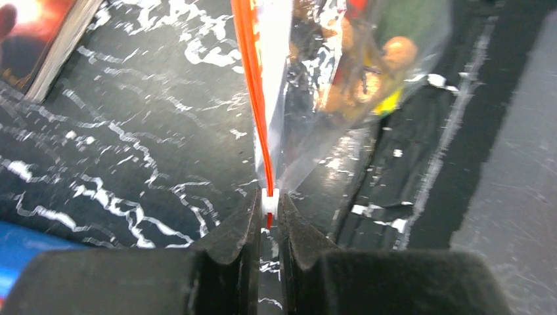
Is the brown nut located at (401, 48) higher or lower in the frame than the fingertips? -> higher
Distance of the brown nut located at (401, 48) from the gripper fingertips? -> 23.8 centimetres
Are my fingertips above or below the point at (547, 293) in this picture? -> above
